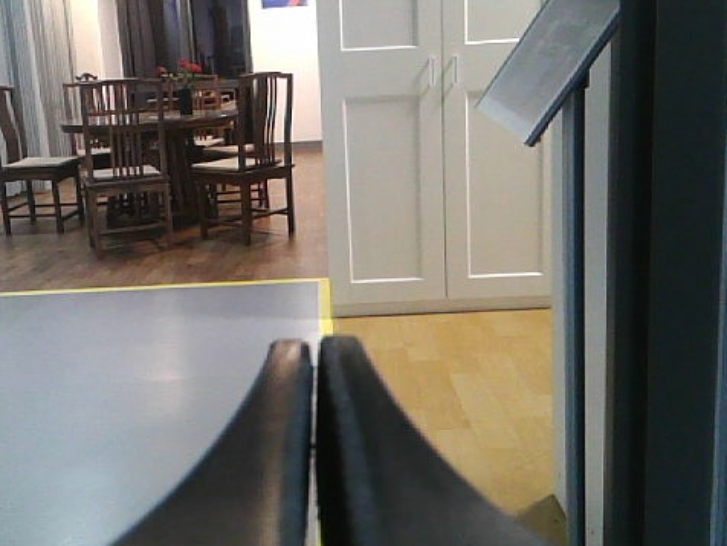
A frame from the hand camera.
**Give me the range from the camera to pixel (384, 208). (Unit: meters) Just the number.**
3.14

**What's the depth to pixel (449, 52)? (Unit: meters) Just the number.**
2.93

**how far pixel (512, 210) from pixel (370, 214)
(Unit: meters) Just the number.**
0.58

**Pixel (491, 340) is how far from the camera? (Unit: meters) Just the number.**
2.91

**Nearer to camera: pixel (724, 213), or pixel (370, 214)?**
pixel (724, 213)

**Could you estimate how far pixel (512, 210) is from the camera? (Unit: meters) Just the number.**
3.12

